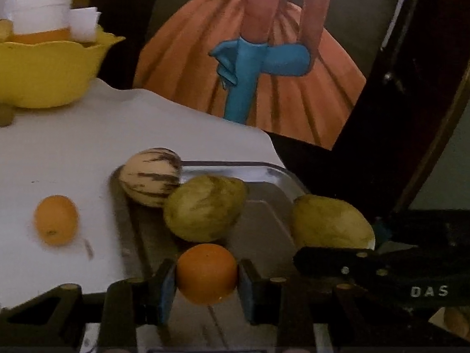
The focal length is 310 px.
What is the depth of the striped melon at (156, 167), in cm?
26.5
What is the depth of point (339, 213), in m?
0.20
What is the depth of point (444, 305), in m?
0.11
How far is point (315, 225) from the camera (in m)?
0.20
